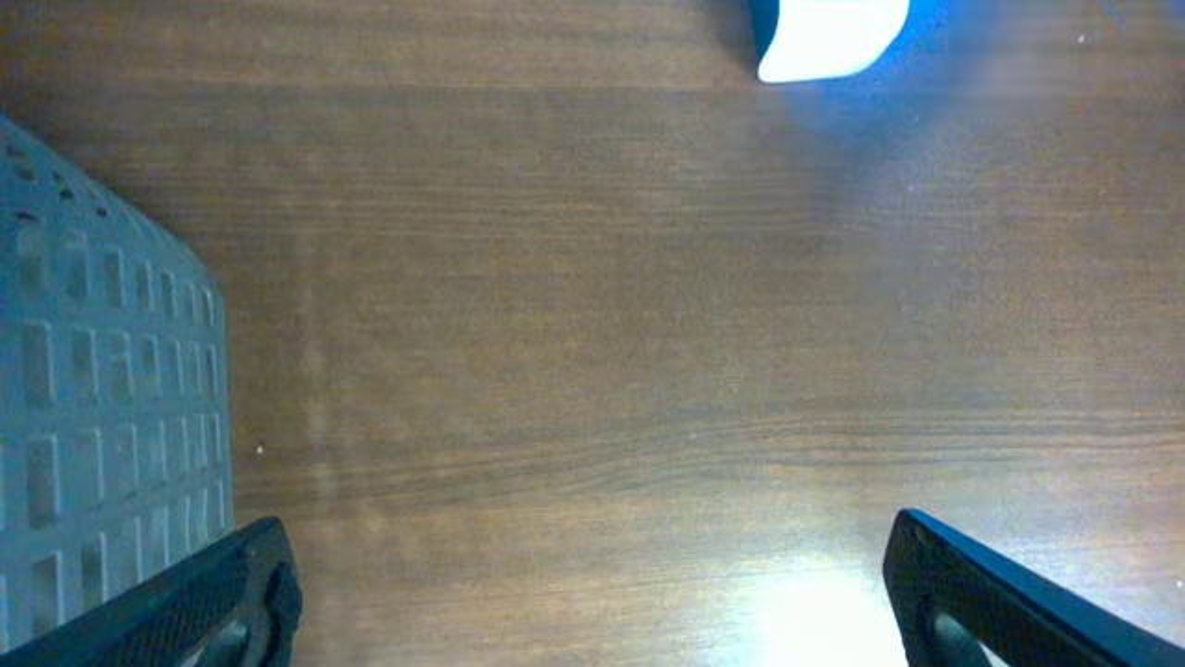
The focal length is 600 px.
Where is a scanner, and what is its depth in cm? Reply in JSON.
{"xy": [834, 36], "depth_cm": 39.1}
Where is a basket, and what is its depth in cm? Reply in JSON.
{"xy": [102, 408], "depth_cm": 22.7}
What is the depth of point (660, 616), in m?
0.39
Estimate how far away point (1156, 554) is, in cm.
44.8
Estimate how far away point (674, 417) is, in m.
0.41
